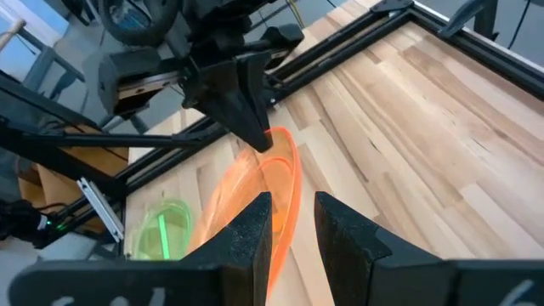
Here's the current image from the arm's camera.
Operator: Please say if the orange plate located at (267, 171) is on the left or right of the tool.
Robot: That's left.
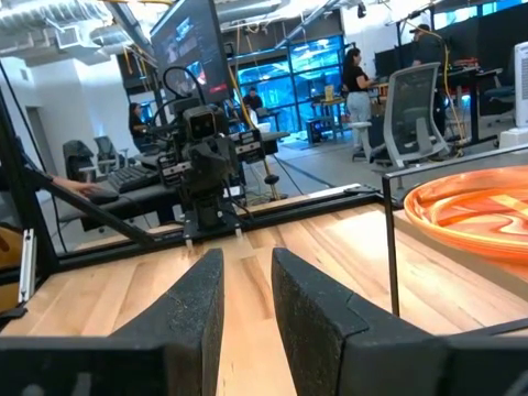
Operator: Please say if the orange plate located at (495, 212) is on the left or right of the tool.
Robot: That's right.
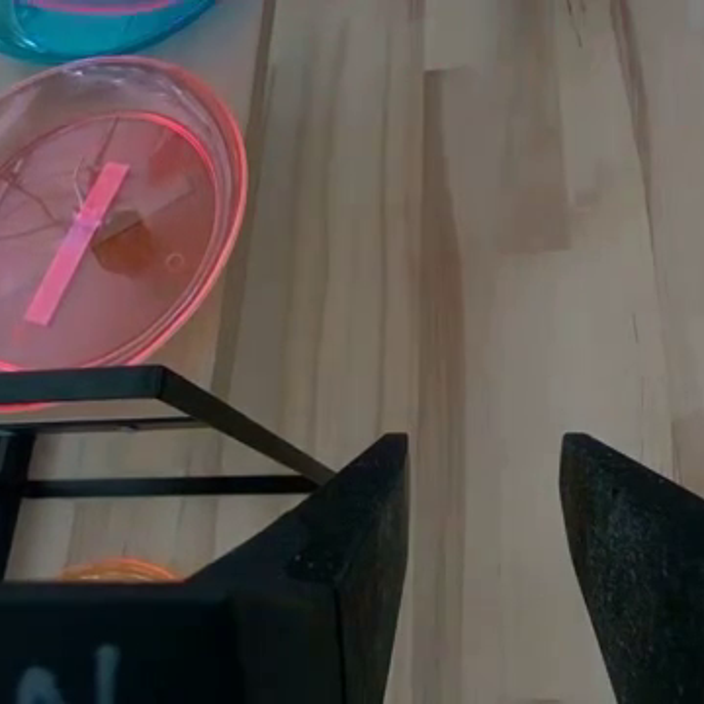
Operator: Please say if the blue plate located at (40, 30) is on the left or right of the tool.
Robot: That's left.
